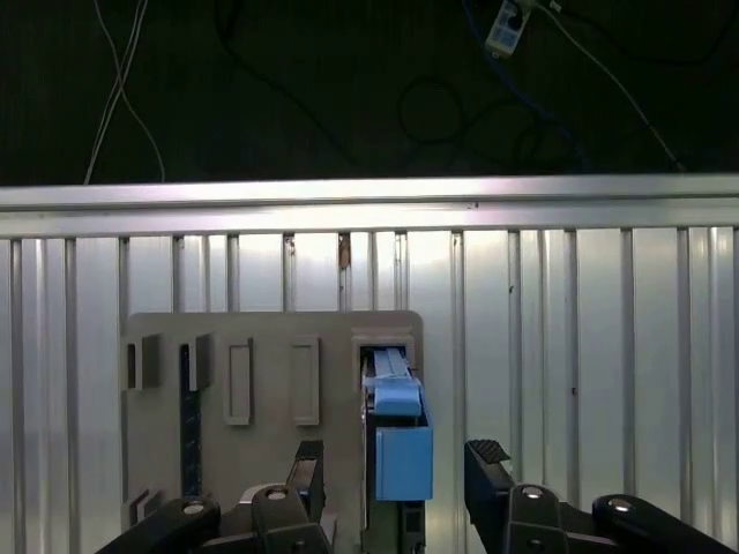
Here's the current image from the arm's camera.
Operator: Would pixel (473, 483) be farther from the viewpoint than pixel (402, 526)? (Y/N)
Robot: N
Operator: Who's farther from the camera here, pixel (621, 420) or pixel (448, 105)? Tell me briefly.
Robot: Out of pixel (621, 420) and pixel (448, 105), the one further from the camera is pixel (448, 105).
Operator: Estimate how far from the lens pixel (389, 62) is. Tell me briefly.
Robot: From where the picture was taken, pixel (389, 62) is about 114.8 cm away.
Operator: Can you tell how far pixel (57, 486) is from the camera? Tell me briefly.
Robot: The range from the camera to pixel (57, 486) is 32.9 cm.
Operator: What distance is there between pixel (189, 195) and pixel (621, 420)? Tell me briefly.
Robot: The distance of pixel (189, 195) from pixel (621, 420) is about 34.6 cm.
